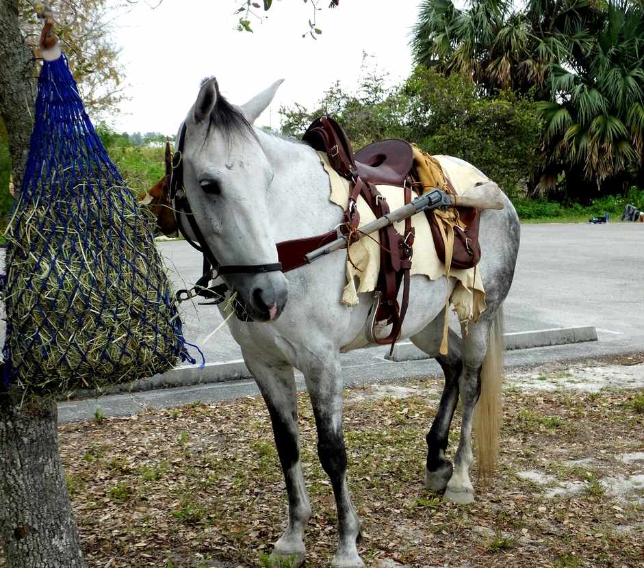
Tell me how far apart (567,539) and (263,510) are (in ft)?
5.07

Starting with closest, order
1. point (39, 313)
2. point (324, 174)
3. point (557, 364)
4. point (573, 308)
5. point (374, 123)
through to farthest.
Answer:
point (39, 313)
point (324, 174)
point (557, 364)
point (573, 308)
point (374, 123)

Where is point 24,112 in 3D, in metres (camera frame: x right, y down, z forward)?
(-1.07, -0.62, 2.54)

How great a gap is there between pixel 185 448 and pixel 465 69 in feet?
70.2

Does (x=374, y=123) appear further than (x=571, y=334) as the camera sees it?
Yes

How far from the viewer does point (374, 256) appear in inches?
123

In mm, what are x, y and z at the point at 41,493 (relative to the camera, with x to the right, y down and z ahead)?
(-1068, 798, 2682)

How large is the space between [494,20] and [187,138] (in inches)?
912

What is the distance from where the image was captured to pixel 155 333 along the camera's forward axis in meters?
2.30

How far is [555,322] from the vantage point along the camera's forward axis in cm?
820

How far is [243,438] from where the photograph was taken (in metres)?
4.86

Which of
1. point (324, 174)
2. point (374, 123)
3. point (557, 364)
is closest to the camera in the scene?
point (324, 174)

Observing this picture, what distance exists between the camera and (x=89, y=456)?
445 centimetres

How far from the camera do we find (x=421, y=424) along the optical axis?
5082 millimetres

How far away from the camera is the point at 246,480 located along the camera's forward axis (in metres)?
4.16

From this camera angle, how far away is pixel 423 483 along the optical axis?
13.6 ft

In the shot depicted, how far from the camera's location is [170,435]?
492cm

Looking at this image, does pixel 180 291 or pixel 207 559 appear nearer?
pixel 180 291

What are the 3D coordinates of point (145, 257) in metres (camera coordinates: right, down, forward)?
(-0.58, -0.09, 2.32)

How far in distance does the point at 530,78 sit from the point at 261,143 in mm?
22782

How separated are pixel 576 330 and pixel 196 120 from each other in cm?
602

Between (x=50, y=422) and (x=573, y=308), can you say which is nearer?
(x=50, y=422)

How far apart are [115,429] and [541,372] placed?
377 centimetres
